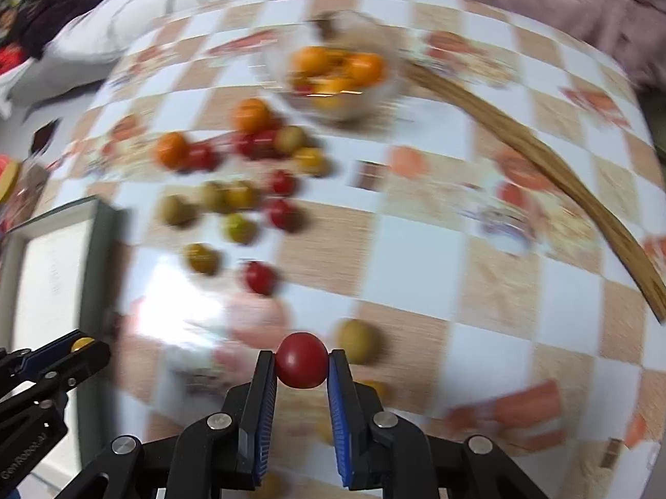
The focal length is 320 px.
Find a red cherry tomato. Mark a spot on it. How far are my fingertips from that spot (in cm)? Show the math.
Where the fingertips would meet: pixel (302, 368), depth ~ 12.9 cm
Red cherry tomato: pixel (301, 360), depth ~ 11.4 cm
Forward = object depth - fingertip depth = 11.4 - 12.9 = -1.5 cm
Right of the fingertips ~ 0.0 cm
Down from the fingertips ~ -0.7 cm
Distance = sqrt(forward**2 + right**2 + down**2) = sqrt((-1.5)**2 + 0.0**2 + (-0.7)**2) = 1.7 cm
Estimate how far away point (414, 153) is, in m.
0.224
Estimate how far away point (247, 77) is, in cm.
28.6
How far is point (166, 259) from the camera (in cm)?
25.1
